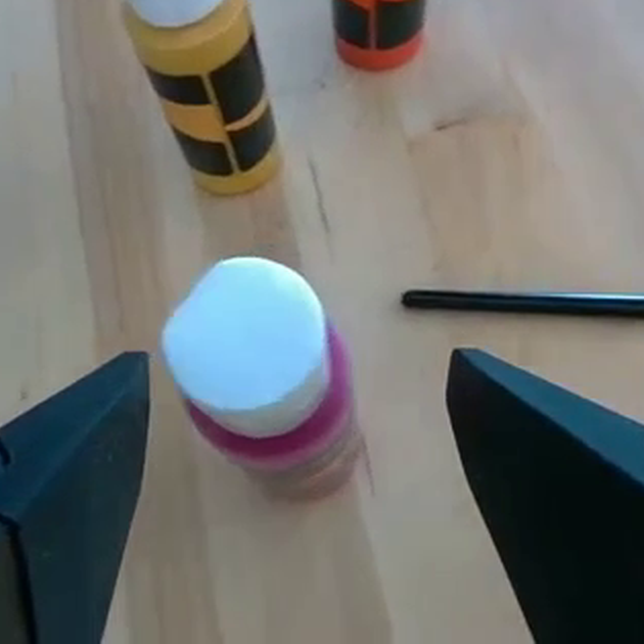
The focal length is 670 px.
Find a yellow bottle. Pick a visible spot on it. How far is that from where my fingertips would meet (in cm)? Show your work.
Where the fingertips would meet: at (316, 385), depth: about 10.9 cm
Yellow bottle: at (185, 9), depth: about 16.1 cm
Forward = object depth - fingertip depth = 16.1 - 10.9 = 5.2 cm
Right of the fingertips: about -2.7 cm
Down from the fingertips: about -8.2 cm
Distance = sqrt(forward^2 + right^2 + down^2) = sqrt(5.2^2 + (-2.7)^2 + (-8.2)^2) = 10.1 cm
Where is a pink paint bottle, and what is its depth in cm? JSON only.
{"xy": [248, 338], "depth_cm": 10.6}
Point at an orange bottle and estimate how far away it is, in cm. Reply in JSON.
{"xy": [389, 17], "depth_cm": 22.2}
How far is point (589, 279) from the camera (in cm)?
19.9
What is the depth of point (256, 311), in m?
0.108
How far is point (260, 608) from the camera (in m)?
0.176
